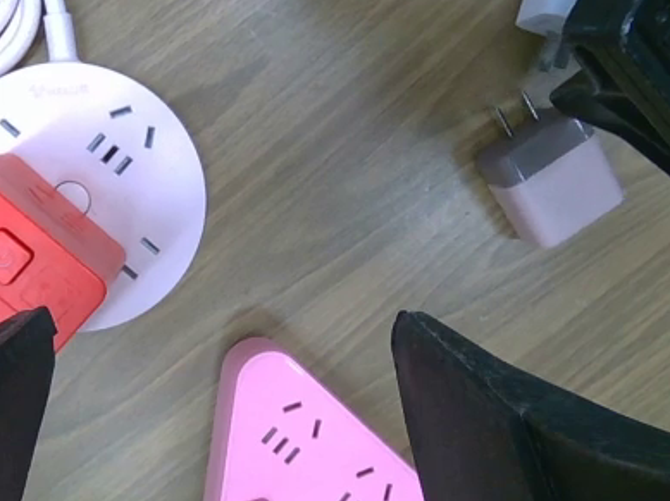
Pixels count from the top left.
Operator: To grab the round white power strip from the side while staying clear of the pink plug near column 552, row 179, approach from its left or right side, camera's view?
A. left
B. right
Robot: A. left
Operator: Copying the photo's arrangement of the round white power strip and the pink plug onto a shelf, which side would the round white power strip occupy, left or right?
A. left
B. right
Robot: A. left
